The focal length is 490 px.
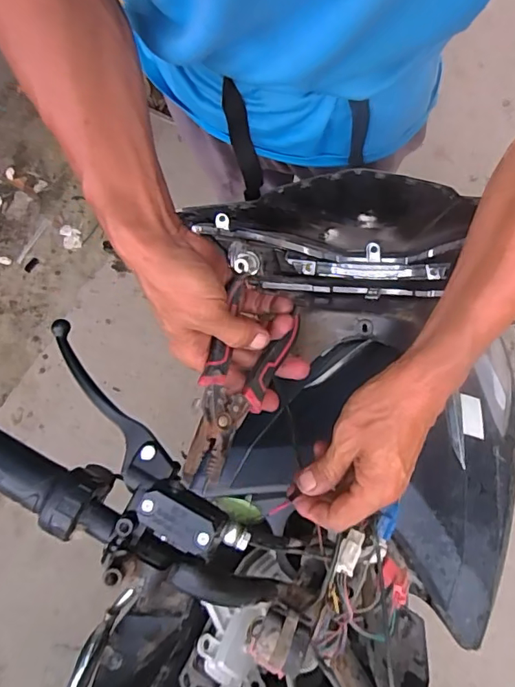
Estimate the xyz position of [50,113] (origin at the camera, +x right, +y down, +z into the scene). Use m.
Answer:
(-0.151, -0.172, 0.355)

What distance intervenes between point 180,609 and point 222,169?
33.25 inches

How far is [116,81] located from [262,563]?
1.811ft

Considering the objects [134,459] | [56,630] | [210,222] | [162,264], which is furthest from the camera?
[56,630]

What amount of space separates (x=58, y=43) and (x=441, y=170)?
131.9cm

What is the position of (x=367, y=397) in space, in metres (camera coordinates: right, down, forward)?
(0.086, 0.037, 0.382)

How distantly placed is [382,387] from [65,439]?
1.276m

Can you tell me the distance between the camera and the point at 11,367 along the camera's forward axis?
1521 millimetres

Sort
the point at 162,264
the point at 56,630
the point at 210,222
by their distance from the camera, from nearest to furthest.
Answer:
1. the point at 162,264
2. the point at 210,222
3. the point at 56,630

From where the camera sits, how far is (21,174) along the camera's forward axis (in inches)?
61.98

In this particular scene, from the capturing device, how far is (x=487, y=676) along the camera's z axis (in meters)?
1.489

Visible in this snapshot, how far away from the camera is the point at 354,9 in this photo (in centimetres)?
26.8

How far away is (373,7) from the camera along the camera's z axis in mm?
265

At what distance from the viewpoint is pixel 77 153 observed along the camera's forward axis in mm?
364

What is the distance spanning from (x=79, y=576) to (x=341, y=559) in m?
1.153

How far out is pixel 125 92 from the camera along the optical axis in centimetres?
36.6

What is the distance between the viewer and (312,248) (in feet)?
2.010

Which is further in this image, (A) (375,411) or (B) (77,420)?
(B) (77,420)

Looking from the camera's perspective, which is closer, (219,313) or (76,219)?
(219,313)

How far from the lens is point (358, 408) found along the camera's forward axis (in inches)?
15.15

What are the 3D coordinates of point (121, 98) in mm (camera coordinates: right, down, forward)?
(-103, -191, 364)

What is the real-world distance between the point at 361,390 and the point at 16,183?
5.109 ft
